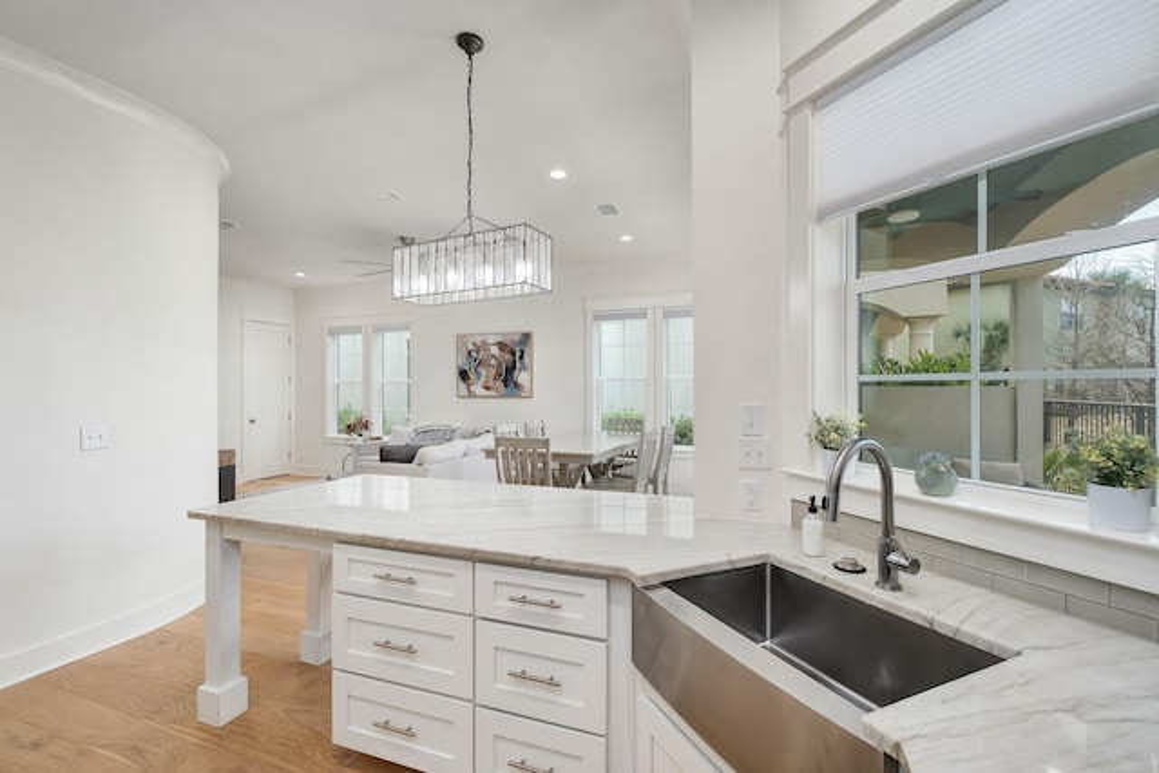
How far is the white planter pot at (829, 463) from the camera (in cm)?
162.9
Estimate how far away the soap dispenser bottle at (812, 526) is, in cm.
145.2
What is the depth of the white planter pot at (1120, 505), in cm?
95.8
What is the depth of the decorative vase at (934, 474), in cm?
131.5
